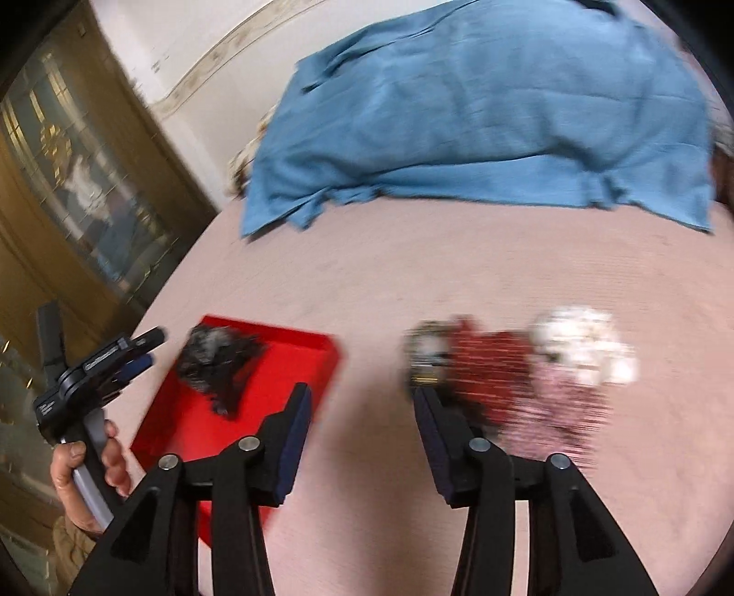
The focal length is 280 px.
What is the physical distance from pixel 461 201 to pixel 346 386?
0.317 metres

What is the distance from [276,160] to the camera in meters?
0.513

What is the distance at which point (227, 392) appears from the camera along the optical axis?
0.265 metres

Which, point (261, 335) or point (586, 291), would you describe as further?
point (261, 335)

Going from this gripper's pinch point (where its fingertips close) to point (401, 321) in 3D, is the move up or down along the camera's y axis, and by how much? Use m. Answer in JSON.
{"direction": "up", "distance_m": 0.032}

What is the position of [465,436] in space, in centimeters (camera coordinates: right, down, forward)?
(3.3, 3.9, 8.1)

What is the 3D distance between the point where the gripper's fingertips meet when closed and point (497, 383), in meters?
0.092

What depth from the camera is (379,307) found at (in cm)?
30.9

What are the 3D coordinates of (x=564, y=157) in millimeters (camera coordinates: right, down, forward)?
(314, -249, 303)

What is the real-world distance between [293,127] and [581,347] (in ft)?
2.184

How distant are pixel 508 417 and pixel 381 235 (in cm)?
30.7

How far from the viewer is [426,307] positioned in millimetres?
286

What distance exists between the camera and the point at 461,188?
0.389 m

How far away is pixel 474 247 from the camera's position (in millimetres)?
314

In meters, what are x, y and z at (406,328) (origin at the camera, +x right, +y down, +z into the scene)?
(0.044, 0.011, 0.280)

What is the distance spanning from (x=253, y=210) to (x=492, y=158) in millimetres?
486

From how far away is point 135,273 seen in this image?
0.811 m

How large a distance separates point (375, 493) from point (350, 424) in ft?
0.220

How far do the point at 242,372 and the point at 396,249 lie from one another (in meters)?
0.245

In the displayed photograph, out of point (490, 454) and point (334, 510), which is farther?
point (334, 510)

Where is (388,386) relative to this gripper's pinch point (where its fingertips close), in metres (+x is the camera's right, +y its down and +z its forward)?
(0.022, 0.026, 0.118)

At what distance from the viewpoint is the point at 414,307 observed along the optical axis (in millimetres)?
292

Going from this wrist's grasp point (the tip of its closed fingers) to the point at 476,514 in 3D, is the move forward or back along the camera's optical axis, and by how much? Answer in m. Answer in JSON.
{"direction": "back", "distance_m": 0.078}

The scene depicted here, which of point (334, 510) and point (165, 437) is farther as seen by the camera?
point (165, 437)

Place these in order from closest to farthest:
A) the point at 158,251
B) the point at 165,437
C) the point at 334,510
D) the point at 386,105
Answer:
the point at 334,510, the point at 165,437, the point at 386,105, the point at 158,251

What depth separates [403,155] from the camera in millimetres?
409

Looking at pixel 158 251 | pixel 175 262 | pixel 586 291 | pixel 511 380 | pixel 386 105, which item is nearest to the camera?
pixel 511 380
